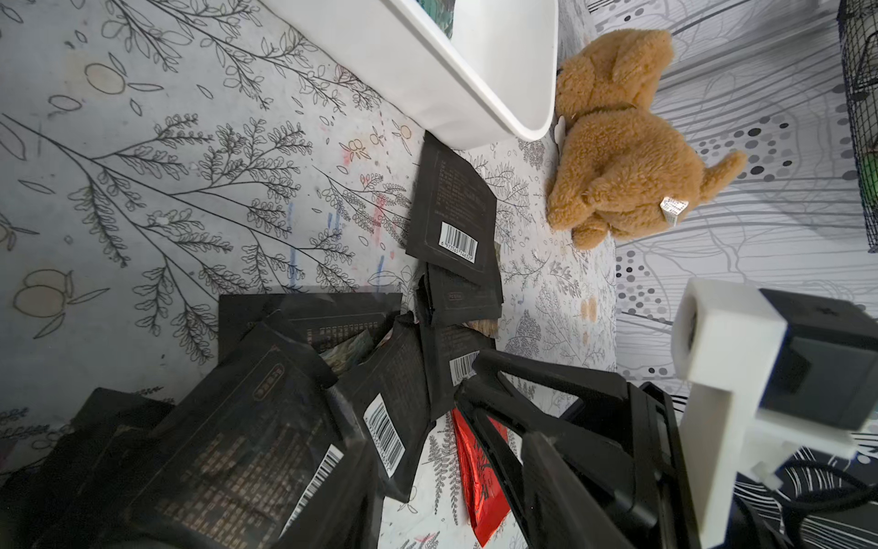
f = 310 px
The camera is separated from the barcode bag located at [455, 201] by 22.3 cm.
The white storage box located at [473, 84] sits 15.0 cm from the gripper's fingertips.
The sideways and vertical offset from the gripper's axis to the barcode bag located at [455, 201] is 0.9 cm to the right and 3.3 cm up.
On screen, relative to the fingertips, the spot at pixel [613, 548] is lower.
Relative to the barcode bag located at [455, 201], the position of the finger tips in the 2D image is lower.
